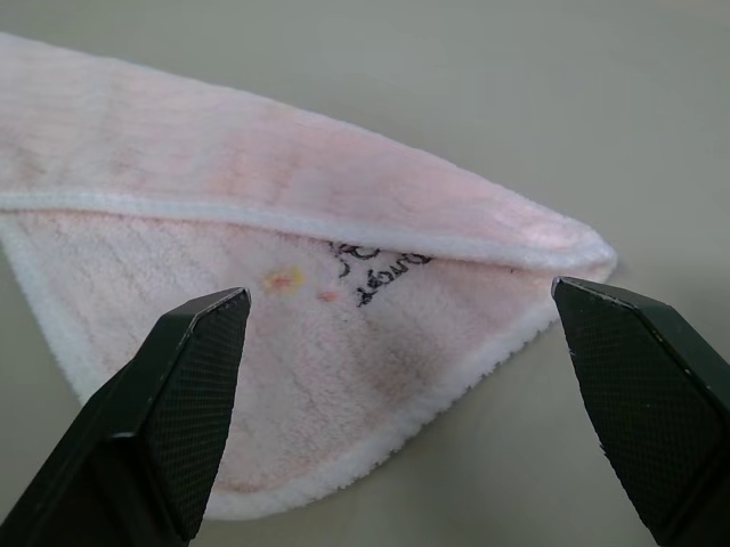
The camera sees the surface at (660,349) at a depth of 7 cm.
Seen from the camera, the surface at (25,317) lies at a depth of 17 cm.
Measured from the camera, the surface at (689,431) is 6 cm away.
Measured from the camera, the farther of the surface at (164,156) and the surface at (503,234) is the surface at (164,156).
